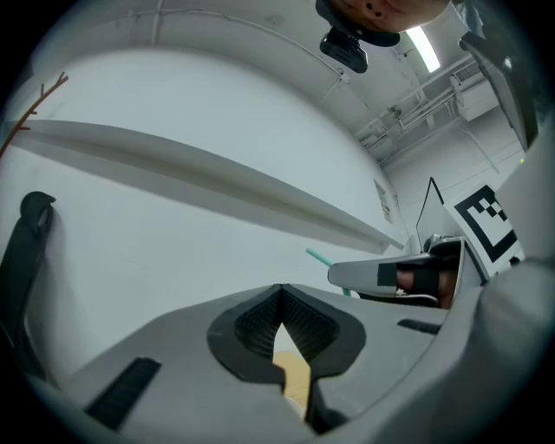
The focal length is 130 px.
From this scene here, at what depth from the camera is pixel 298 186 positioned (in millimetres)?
598

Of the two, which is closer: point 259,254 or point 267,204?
point 259,254

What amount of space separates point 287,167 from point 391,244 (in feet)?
5.183

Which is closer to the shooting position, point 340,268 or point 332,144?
point 340,268

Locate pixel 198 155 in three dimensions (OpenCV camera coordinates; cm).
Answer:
(-31.4, -25.9, 43.4)

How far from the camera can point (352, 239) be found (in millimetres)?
1013

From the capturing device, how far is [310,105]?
1.197m

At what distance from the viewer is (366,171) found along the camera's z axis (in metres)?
1.336

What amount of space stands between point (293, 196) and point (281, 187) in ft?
0.300

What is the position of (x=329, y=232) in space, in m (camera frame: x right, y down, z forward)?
(0.352, 0.079, 0.872)

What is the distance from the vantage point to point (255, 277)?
54.3 cm

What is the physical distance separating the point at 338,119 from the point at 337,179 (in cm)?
150.2

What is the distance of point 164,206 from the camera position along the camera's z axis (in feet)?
1.409

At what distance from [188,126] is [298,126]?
2.420 feet

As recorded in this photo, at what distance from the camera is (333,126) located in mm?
1298

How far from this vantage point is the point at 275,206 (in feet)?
2.312

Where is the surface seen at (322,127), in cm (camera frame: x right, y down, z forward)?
(42.7, -92.3, 107.9)

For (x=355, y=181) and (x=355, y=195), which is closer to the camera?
(x=355, y=195)

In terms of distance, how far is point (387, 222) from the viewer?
1.208m

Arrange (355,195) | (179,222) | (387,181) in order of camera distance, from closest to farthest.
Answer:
1. (179,222)
2. (355,195)
3. (387,181)

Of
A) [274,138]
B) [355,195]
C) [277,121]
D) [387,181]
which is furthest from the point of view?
[387,181]

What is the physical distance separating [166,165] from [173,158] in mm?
68

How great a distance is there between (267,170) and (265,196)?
0.176 meters
